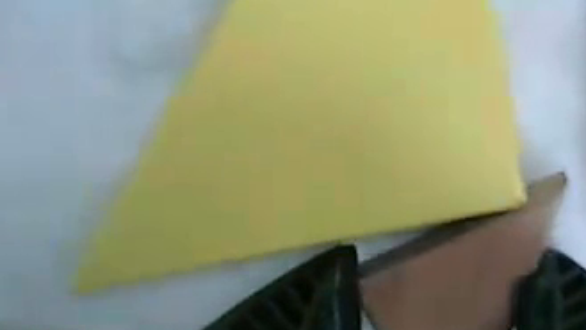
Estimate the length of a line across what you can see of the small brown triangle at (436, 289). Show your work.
Physical size ≈ 2.3 cm
Opposite edges: (368, 261), (509, 320)
Apparent size = √((509 - 368)² + (320 - 261)²) = 153 px
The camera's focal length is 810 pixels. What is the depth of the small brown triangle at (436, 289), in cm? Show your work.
Distance = focal length × physical size / apparent size = 810 × 2.3 / 153 = 12.2 cm
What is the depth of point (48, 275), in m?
0.133
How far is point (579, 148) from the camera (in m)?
0.117
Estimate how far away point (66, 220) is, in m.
0.129
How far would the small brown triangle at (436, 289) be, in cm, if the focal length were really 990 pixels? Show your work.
Distance = focal length × physical size / apparent size = 990 × 2.3 / 153 = 14.9 cm
